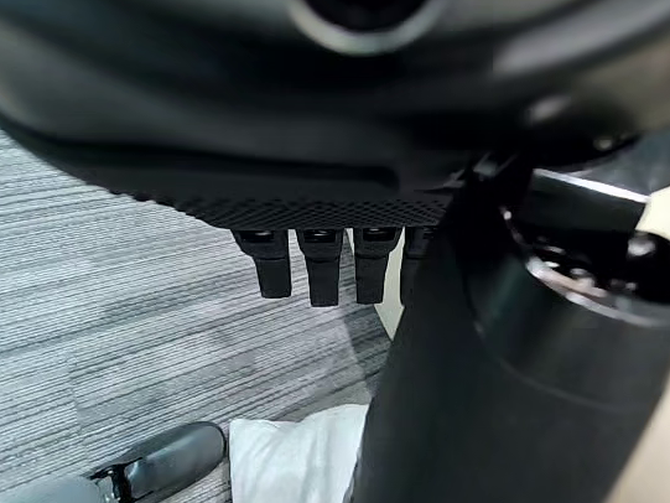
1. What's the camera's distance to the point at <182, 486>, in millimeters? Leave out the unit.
448
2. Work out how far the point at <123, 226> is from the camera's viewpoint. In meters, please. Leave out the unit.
0.538
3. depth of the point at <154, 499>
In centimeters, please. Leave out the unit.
44.6
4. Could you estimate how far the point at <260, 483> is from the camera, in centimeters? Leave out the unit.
44.5
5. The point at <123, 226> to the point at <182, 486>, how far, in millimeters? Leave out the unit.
346
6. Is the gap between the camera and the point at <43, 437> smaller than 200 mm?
No.
